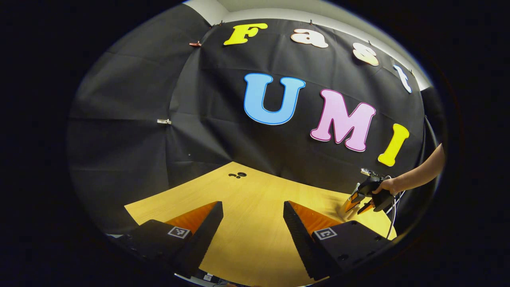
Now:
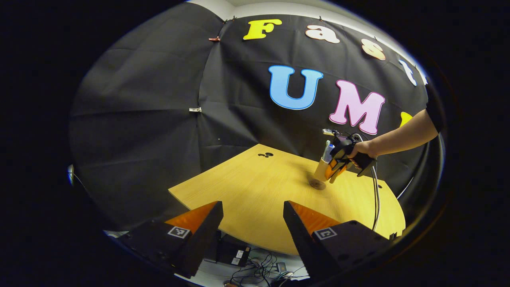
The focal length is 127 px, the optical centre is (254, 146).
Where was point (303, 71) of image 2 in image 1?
[282, 80]
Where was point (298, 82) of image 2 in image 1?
[276, 92]
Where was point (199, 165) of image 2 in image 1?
[166, 181]
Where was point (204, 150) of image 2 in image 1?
[173, 166]
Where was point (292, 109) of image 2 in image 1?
[268, 124]
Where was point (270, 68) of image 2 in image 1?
[246, 77]
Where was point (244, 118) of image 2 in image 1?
[216, 133]
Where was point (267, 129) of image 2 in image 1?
[240, 146]
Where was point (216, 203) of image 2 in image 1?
on the gripper
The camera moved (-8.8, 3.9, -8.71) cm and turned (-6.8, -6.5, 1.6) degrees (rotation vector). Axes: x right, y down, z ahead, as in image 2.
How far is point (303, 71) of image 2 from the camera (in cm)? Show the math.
Match in image 1: (282, 80)
Lens distortion: too large to triangulate
Depth ≈ 61.2 cm
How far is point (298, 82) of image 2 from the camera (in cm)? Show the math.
Match in image 1: (276, 92)
Lens distortion: too large to triangulate
Depth ≈ 65.0 cm
